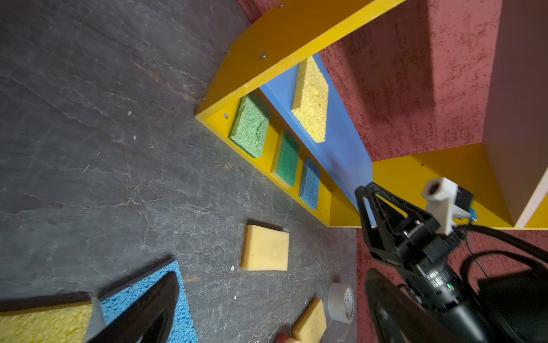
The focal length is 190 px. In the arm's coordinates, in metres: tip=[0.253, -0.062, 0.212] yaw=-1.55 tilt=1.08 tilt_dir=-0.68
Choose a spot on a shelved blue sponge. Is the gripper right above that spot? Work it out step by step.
Shelved blue sponge: at (309, 191)
Going straight down, the gripper lands at: (129, 252)
Offset right in the image ≈ 0.380 m
Offset up in the image ≈ 0.113 m
Image right, in the arm's axes = (cos(yaw), sin(yaw)) = (cos(-1.55), sin(-1.55)) = (0.021, -1.000)
Image up, in the arm's axes = (-sin(yaw), cos(yaw)) = (1.000, 0.021)
Move = offset right · image right + offset up · image up = 0.380 · (0.021, -1.000) + 0.113 · (1.000, 0.021) = (0.121, -0.378) m
Goal = tip + move = (0.253, -0.062) + (0.121, -0.378) = (0.374, -0.440) m
Length of the move = √(0.121² + (-0.378)²) = 0.397 m
Lined up (within 0.02 m)? 0.397 ≥ 0.02, so no
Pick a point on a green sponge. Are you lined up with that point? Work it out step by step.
Green sponge: at (248, 133)
Going straight down, the gripper lands at: (129, 252)
Offset right in the image ≈ 0.147 m
Offset up in the image ≈ 0.181 m
Image right, in the arm's axes = (cos(yaw), sin(yaw)) = (cos(-1.55), sin(-1.55)) = (0.021, -1.000)
Image up, in the arm's axes = (-sin(yaw), cos(yaw)) = (1.000, 0.021)
Move = offset right · image right + offset up · image up = 0.147 · (0.021, -1.000) + 0.181 · (1.000, 0.021) = (0.184, -0.143) m
Goal = tip + move = (0.253, -0.062) + (0.184, -0.143) = (0.437, -0.205) m
Length of the move = √(0.184² + (-0.143)²) = 0.233 m
Lined up (within 0.02 m)? 0.233 ≥ 0.02, so no
